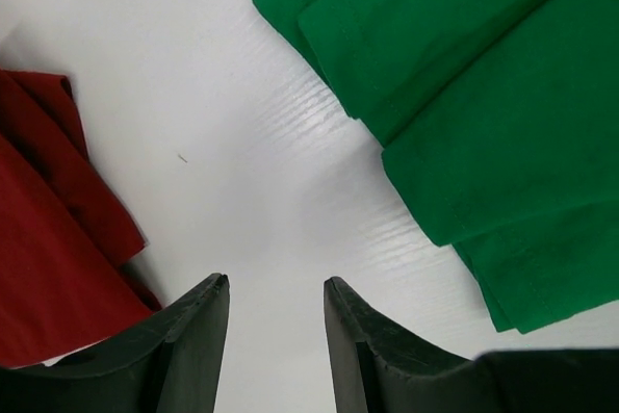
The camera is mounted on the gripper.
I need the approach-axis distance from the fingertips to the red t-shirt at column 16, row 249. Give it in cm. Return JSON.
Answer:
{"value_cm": 5.5}
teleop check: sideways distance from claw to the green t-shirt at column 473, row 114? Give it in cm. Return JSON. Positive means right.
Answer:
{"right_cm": 7.7}
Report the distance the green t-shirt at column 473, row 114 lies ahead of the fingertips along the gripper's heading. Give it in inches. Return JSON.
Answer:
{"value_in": 2.0}
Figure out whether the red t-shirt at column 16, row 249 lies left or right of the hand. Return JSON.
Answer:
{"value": "left"}
